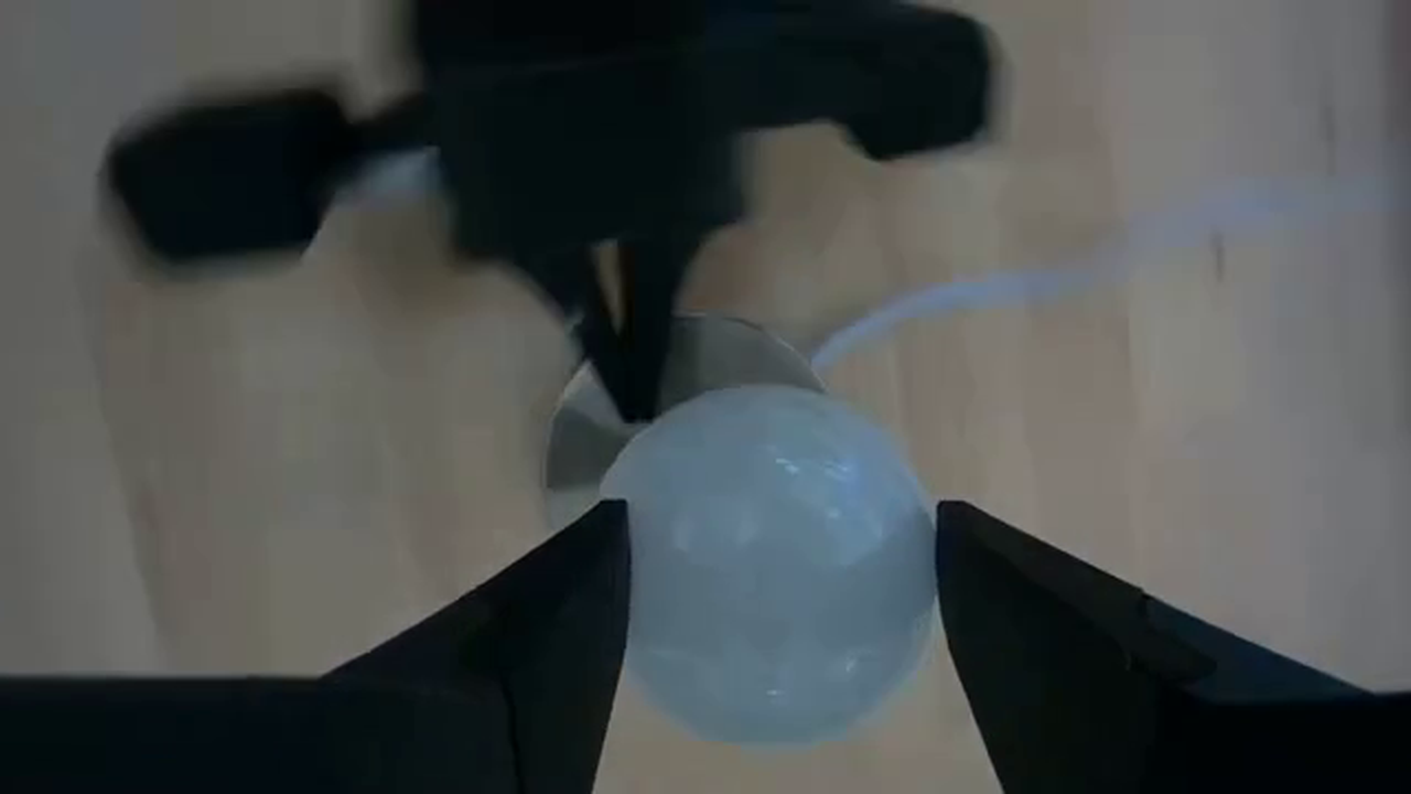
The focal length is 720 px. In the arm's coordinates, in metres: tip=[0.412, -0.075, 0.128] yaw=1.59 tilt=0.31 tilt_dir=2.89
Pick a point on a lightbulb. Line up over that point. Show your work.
Lightbulb: pixel (781, 514)
Going straight down, the gripper lands at: (781, 519)
Error right in the picture ≈ -0.001 m
Error up in the picture ≈ 0.002 m
Picture right, in the arm's axes = (cos(yaw), sin(yaw)) = (cos(1.59), sin(1.59)) = (-0.019, 1.000)
Picture up, in the arm's axes = (-sin(yaw), cos(yaw)) = (-1.000, -0.019)
Move = error right × picture right + error up × picture up = -0.001 × (-0.019, 1.000) + 0.002 × (-1.000, -0.019) = (-0.002, -0.001) m
Goal = tip + move = (0.412, -0.075) + (-0.002, -0.001) = (0.410, -0.076) m
Length of the move = √((-0.002)² + (-0.001)²) = 0.002 m
Already lined up (within 0.02 m)? 0.002 < 0.02, so yes
